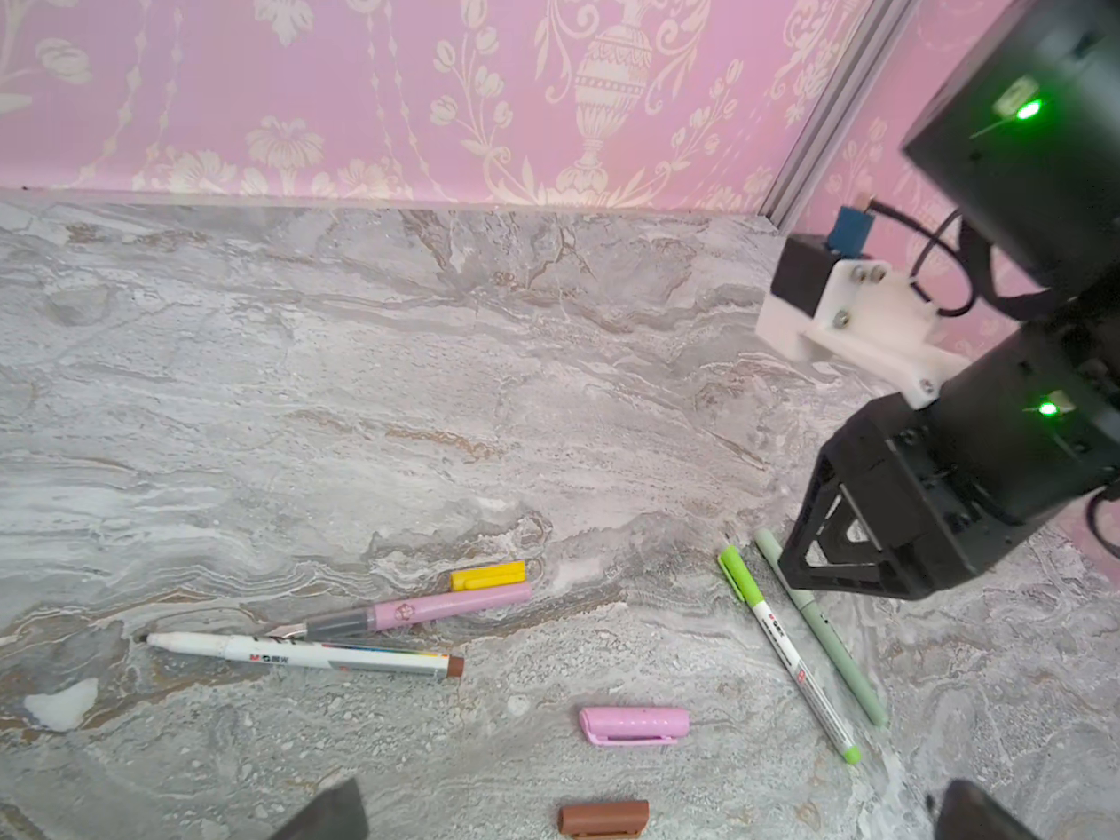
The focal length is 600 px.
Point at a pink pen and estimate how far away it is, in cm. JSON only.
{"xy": [387, 614], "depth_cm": 29.2}
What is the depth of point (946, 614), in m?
0.462
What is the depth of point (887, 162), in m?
0.729
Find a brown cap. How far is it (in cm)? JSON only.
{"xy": [606, 821], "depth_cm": 27.5}
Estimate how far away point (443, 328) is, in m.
0.439
